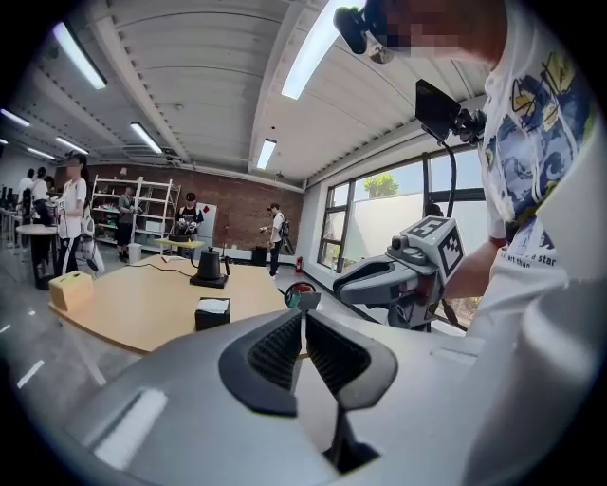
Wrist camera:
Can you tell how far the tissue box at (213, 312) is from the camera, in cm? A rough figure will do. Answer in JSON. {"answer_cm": 37}
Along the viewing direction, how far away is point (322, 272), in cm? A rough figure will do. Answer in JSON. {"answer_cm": 322}
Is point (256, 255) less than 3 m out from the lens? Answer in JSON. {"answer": false}
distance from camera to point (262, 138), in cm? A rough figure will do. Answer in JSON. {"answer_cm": 243}
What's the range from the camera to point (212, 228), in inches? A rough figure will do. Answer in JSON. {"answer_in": 129}
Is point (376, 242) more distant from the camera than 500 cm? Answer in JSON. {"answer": false}
